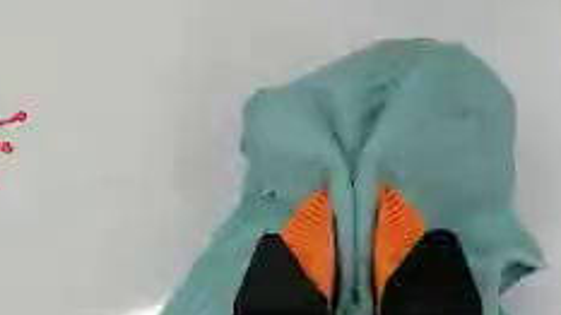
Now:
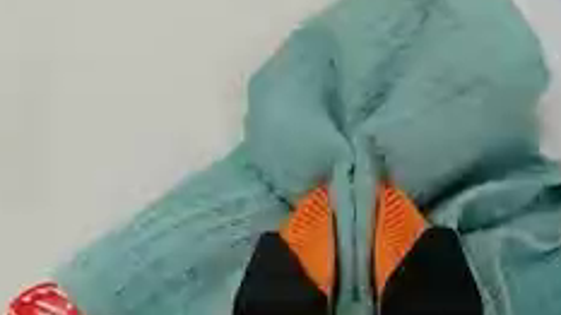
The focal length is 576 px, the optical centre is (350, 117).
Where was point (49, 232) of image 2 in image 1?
out of view
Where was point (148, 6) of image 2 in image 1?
out of view
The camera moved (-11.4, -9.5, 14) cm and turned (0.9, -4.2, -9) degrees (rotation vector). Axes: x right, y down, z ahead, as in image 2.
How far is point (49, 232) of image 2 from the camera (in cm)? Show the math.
In image 1: out of view, so can't triangulate
Depth ≈ 21.5 cm
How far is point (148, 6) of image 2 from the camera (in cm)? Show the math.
In image 1: out of view, so can't triangulate
Depth ≈ 26.2 cm
